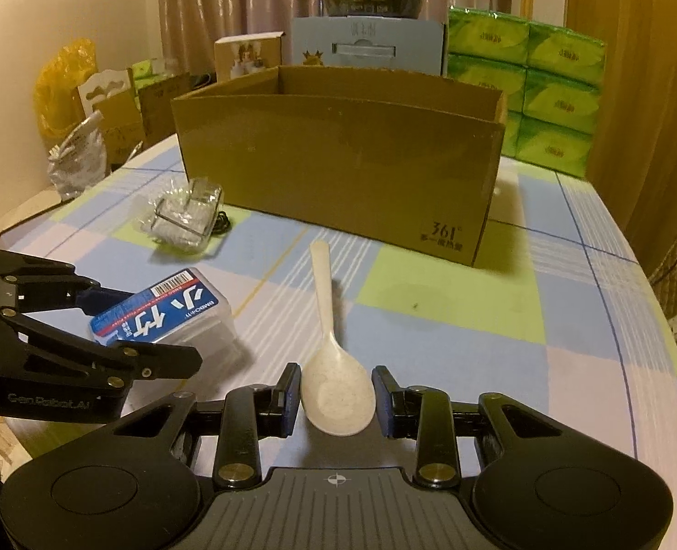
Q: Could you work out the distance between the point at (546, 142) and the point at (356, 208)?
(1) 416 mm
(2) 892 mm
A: 1
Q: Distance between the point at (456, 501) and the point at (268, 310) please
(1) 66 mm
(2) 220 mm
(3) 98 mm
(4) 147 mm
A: 2
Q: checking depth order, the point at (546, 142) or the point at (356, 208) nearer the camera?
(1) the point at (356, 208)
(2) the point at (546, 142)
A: 1
